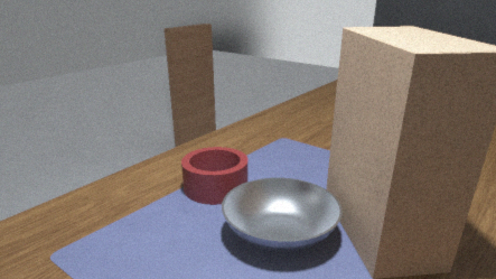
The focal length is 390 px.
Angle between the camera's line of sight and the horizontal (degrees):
22
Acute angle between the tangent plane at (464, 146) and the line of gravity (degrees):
0
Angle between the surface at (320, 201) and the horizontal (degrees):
59
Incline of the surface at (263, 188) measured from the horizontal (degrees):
62
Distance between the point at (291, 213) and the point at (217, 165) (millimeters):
162
